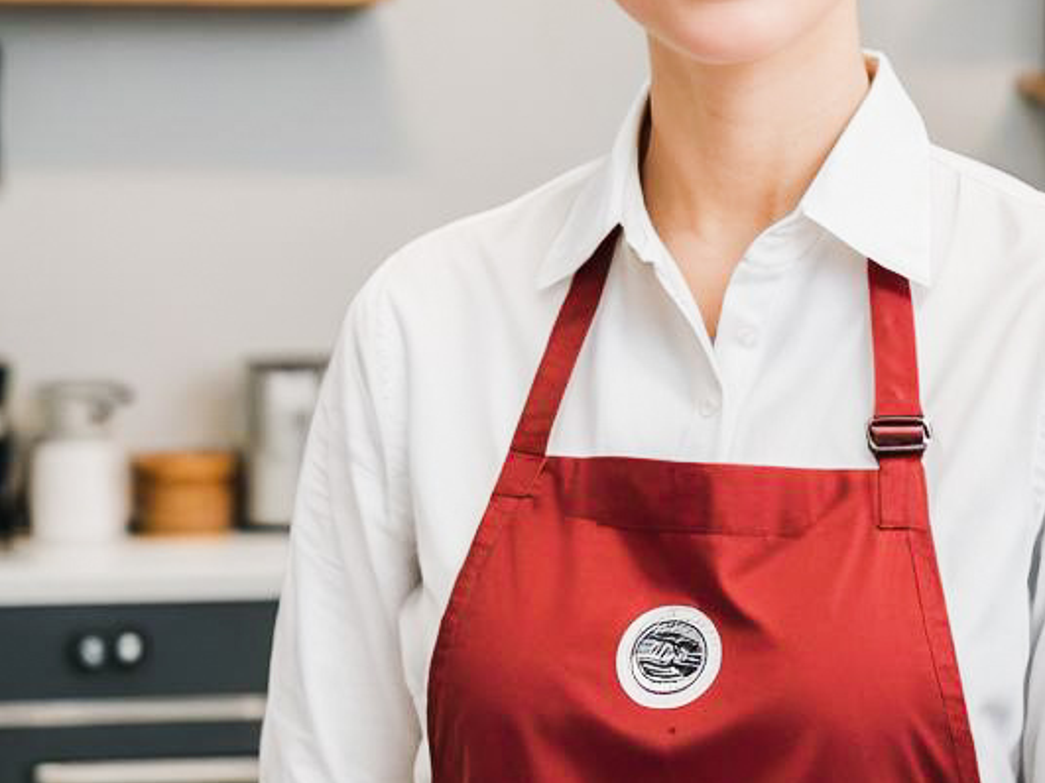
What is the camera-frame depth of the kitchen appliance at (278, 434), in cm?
385.7
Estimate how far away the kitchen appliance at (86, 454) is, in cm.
385.2
